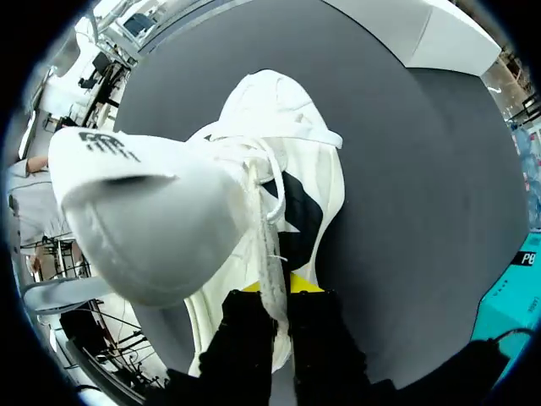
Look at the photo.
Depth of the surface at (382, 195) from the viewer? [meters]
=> 0.169
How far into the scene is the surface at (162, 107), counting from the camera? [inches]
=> 9.7
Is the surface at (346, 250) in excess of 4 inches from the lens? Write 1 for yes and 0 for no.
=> 1
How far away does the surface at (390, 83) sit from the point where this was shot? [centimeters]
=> 16.7
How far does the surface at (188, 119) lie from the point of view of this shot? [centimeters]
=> 22.5
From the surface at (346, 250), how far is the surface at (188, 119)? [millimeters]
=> 287
